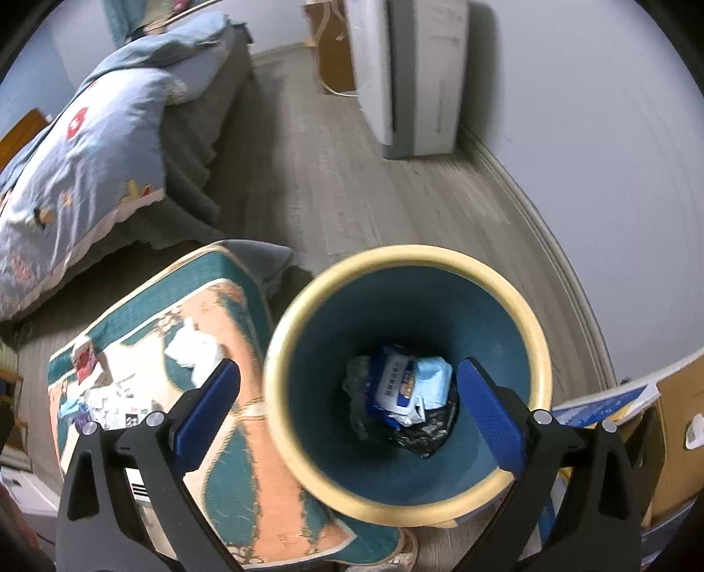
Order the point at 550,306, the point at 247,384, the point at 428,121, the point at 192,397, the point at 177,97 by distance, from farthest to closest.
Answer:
1. the point at 428,121
2. the point at 550,306
3. the point at 177,97
4. the point at 247,384
5. the point at 192,397

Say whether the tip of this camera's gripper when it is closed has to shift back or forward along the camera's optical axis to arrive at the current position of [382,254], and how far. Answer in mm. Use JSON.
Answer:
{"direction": "forward", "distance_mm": 133}

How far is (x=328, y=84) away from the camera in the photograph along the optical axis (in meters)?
1.00

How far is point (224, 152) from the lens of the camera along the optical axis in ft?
2.91

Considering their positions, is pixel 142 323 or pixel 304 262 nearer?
pixel 142 323

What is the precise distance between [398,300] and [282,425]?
193 mm

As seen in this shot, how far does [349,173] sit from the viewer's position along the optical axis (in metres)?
0.72

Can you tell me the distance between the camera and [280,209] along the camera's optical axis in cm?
68.3

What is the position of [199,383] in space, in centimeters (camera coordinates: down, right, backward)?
(10.1, -15.7, -24.1)

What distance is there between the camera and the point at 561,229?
43.7cm

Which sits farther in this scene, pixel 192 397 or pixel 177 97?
pixel 177 97

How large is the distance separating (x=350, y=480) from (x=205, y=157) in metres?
0.77

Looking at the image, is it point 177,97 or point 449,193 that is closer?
point 177,97

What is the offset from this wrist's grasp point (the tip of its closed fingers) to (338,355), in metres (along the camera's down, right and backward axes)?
(0.055, -0.015, -0.231)

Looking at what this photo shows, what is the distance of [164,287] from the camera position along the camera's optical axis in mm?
312

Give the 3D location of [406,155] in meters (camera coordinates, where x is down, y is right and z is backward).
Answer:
(-0.398, 0.174, -0.728)

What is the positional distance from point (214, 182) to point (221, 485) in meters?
0.88

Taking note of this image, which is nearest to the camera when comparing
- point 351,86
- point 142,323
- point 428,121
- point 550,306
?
point 142,323

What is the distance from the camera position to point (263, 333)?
328mm

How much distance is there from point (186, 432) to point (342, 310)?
23.3 cm

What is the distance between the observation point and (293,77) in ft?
4.24

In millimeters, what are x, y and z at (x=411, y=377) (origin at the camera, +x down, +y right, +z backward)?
(137, 96, -392)

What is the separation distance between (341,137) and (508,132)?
0.55 m

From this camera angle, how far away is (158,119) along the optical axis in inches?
11.94

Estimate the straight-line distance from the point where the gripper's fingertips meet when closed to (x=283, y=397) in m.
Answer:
0.11

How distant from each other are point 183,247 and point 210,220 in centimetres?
13.1

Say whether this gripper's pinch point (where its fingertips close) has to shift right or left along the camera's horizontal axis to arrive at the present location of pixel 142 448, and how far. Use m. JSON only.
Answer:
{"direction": "left", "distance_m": 0.057}
